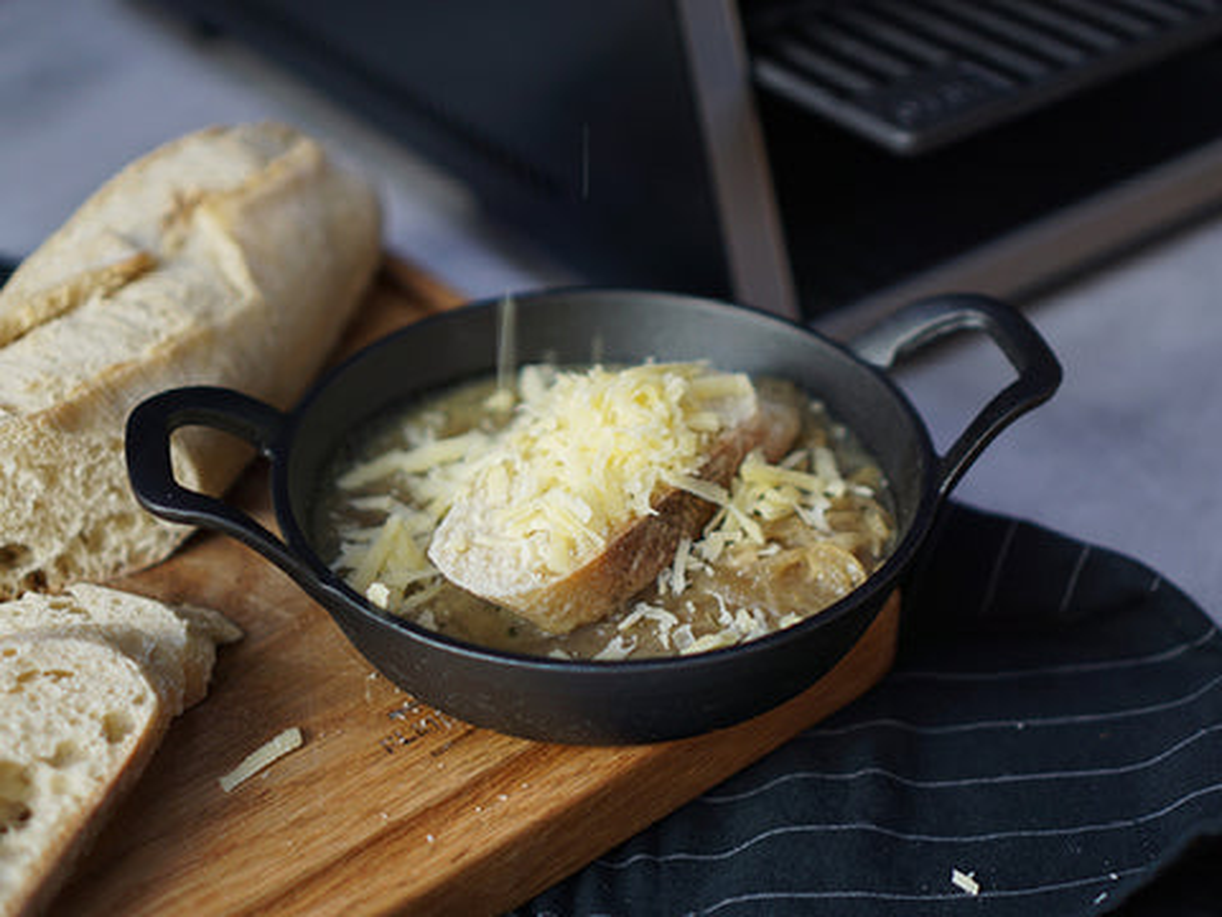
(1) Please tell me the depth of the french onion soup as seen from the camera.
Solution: 0.543 m
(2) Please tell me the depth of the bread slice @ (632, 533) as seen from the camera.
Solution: 0.545 m
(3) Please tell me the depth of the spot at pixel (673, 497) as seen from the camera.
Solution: 0.557 m
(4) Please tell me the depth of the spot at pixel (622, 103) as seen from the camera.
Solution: 0.675 m
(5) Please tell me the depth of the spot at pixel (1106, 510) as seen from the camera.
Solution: 0.679 m
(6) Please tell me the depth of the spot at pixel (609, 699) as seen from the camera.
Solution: 0.514 m
